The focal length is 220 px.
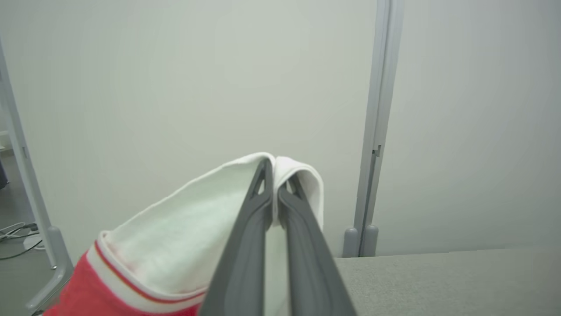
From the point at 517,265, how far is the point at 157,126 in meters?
0.85

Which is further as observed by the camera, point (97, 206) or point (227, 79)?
point (97, 206)

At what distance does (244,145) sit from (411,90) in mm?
483

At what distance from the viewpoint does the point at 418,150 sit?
2.076 feet

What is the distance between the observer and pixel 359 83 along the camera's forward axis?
0.58 metres

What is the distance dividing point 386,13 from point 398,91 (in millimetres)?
199

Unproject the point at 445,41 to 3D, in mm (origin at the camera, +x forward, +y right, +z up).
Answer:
(555, 437, 288)

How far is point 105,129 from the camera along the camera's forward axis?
23.43 inches

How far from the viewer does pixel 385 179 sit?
25.86 inches

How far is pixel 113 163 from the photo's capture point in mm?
622

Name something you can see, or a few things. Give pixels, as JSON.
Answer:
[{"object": "red garment", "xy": [175, 232]}]

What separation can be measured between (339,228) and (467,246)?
46.3cm

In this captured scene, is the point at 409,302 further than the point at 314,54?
No

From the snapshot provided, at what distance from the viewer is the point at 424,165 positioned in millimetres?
645

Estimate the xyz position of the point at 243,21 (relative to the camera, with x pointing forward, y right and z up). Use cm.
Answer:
(53.5, -9.2, 32.2)

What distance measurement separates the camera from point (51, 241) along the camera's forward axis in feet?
2.35

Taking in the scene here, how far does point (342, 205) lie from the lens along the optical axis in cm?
66.3
